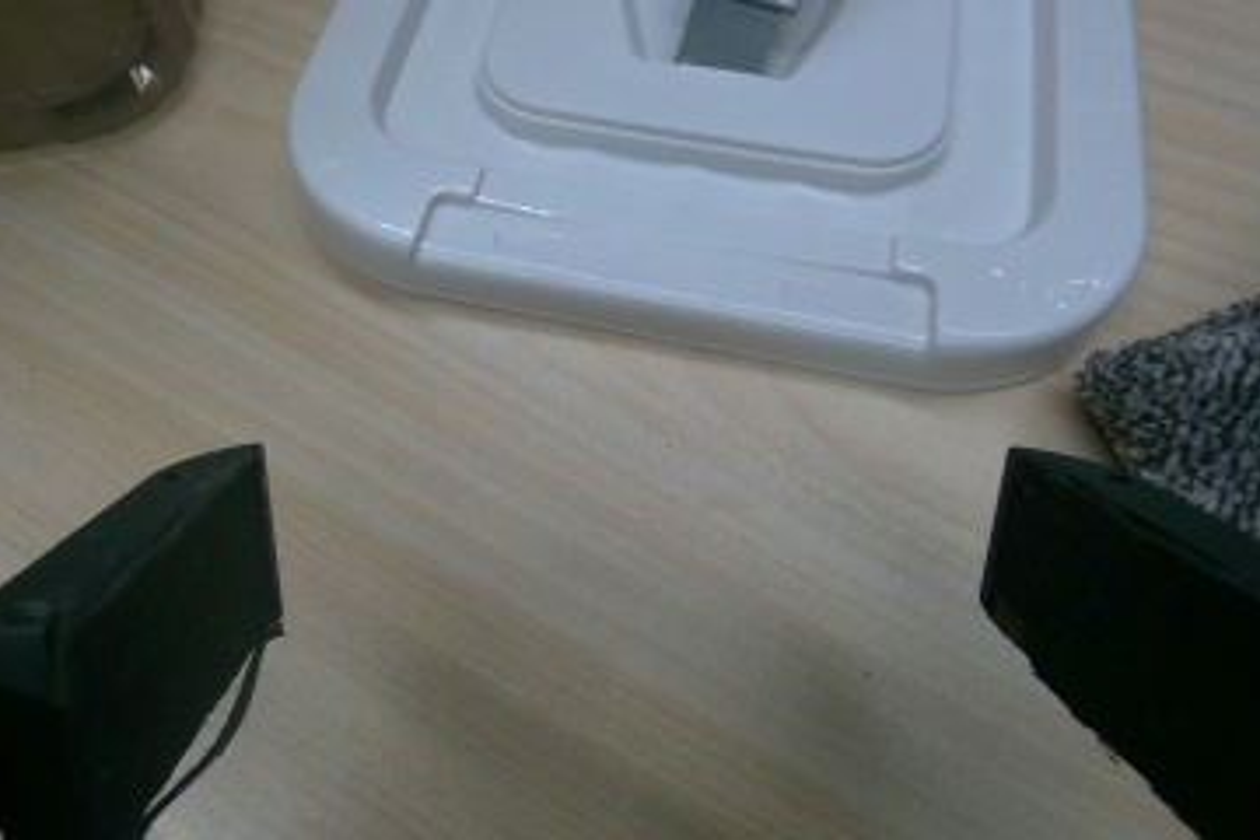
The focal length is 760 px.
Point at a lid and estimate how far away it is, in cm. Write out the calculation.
Location: (729, 194)
Edges: (306, 196), (1146, 196)
Apparent span = 1146 - 306 = 840 px
Real span ~ 15.7 cm
Distance from the camera = focal length * real span / apparent span = 760 * 15.7 / 840 = 14.2 cm
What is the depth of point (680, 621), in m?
0.122
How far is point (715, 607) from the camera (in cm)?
12.3
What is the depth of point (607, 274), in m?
0.138
